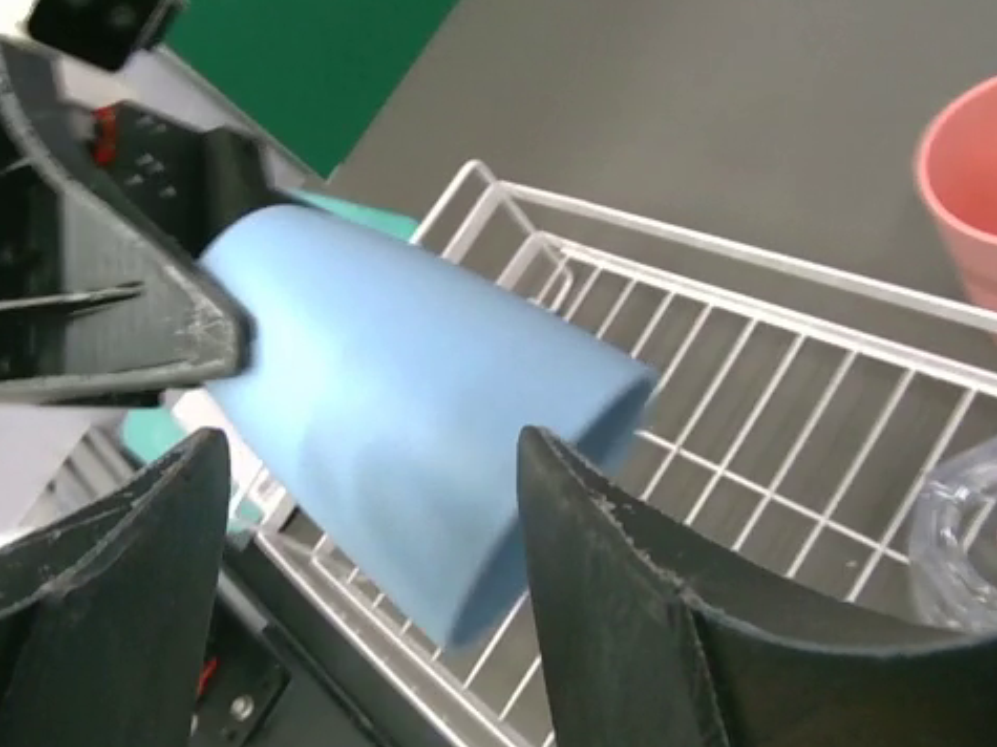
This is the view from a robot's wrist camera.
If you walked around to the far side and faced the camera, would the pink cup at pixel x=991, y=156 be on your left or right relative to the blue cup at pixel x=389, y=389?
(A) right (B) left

B

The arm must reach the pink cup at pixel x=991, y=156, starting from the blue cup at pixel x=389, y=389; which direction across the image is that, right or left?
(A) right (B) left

A

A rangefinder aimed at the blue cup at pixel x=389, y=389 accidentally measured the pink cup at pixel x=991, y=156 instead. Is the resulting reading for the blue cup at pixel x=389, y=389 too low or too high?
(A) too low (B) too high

B

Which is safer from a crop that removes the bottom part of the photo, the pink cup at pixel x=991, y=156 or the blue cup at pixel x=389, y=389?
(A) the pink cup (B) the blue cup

A

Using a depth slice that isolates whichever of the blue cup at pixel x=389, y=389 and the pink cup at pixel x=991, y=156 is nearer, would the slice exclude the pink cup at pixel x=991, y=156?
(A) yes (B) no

A

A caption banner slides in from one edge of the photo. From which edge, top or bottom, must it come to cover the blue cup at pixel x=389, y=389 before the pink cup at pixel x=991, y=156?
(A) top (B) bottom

B

